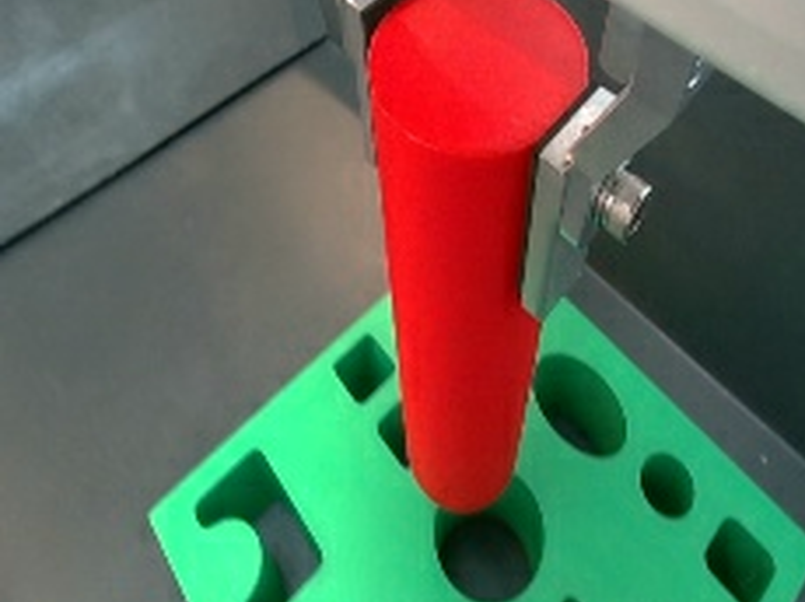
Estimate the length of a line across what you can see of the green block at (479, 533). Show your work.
Physical size ≈ 30.7 cm
Edge pixels: (159, 533), (803, 533)
Apparent size = 803 - 159 = 644 px
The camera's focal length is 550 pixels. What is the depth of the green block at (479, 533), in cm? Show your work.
Distance from the camera = focal length * physical size / apparent size = 550 * 30.7 / 644 = 26.2 cm
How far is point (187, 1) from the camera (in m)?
0.473
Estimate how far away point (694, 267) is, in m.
0.334
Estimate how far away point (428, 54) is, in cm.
12.8
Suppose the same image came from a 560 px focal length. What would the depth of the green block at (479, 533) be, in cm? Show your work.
Distance from the camera = focal length * physical size / apparent size = 560 * 30.7 / 644 = 26.7 cm
